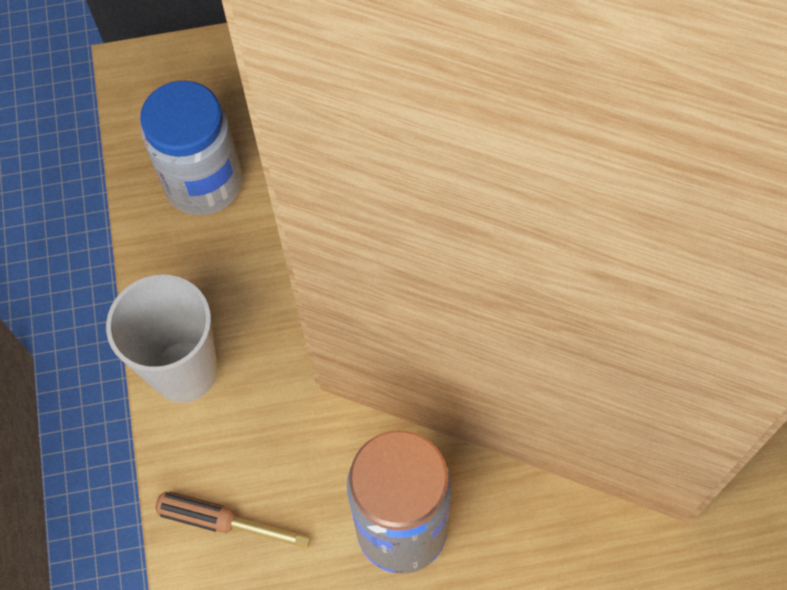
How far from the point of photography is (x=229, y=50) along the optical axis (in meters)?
1.049

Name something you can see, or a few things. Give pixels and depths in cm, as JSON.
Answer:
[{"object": "cup", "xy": [165, 336], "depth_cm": 91.8}]

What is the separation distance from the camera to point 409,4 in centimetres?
43.8

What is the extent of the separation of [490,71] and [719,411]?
11.67 inches

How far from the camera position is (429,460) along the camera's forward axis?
0.745 meters

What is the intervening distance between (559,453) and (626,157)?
0.405 m

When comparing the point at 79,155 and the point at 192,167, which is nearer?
the point at 192,167

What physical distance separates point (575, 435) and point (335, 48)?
1.292ft

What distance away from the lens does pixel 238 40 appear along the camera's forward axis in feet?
1.682

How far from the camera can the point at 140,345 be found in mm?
894

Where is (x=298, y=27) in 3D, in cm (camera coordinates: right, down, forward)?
(-3.8, -10.7, 47.9)

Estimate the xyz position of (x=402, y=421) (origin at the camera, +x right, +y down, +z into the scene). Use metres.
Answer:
(0.007, 0.096, 0.910)

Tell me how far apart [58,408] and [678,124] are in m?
1.341

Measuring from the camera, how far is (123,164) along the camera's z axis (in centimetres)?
100.5

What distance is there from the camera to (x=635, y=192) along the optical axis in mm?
495

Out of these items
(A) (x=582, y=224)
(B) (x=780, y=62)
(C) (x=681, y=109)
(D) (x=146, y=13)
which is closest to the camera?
(B) (x=780, y=62)

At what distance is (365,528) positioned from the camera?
0.757 m

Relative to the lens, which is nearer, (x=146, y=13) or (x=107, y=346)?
(x=146, y=13)
